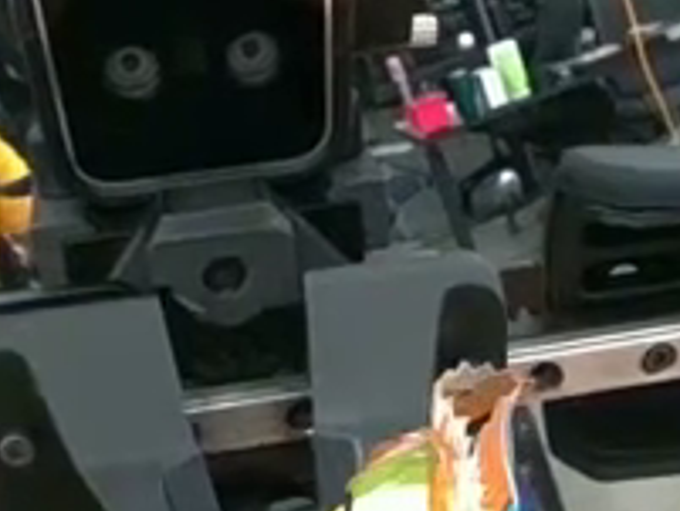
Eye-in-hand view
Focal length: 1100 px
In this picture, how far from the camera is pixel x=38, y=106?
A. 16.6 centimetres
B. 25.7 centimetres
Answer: A.
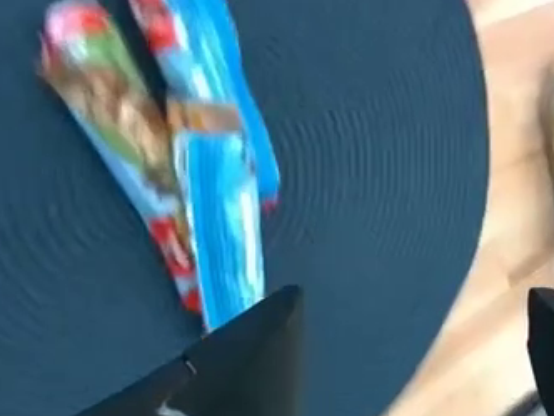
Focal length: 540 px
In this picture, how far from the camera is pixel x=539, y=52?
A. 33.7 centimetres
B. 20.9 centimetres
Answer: A.
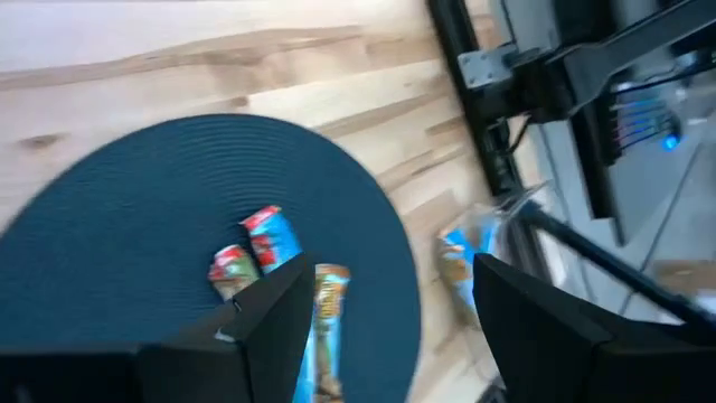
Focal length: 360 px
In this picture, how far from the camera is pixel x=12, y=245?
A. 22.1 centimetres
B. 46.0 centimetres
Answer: A.
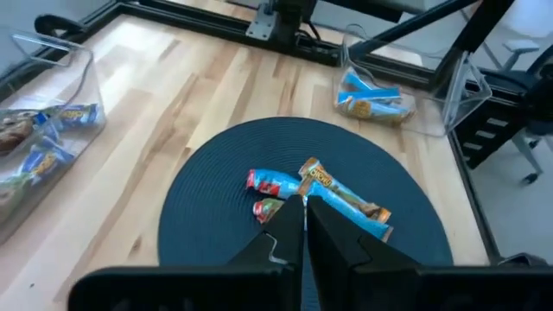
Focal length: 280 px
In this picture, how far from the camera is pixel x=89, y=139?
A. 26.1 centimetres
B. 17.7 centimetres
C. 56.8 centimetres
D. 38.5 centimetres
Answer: D.
